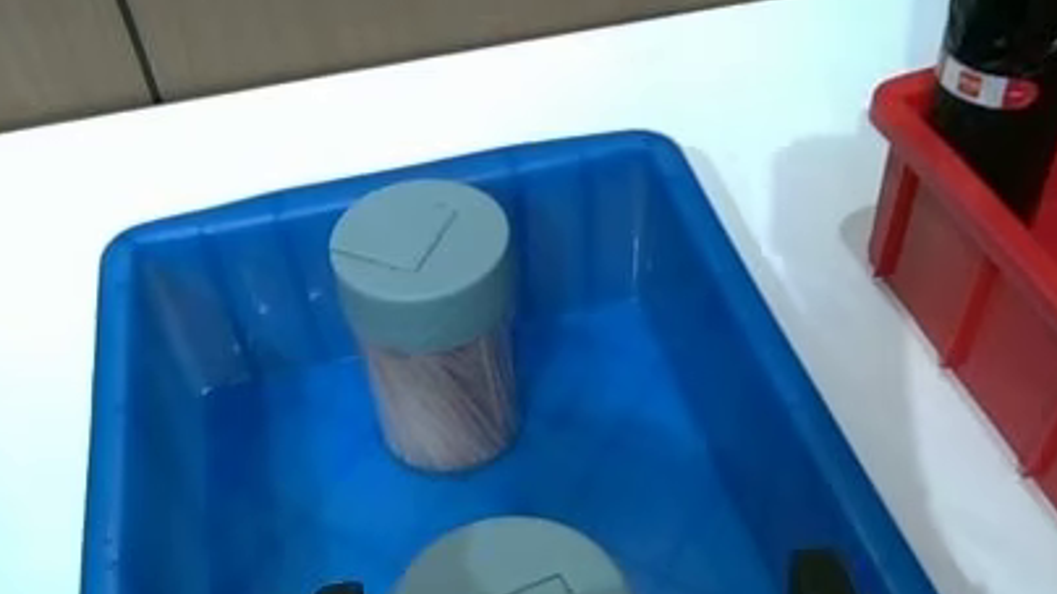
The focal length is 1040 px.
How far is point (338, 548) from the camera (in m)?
0.300
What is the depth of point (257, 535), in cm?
30.2
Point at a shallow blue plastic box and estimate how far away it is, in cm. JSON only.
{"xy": [678, 440], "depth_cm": 32.0}
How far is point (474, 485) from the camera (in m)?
0.312
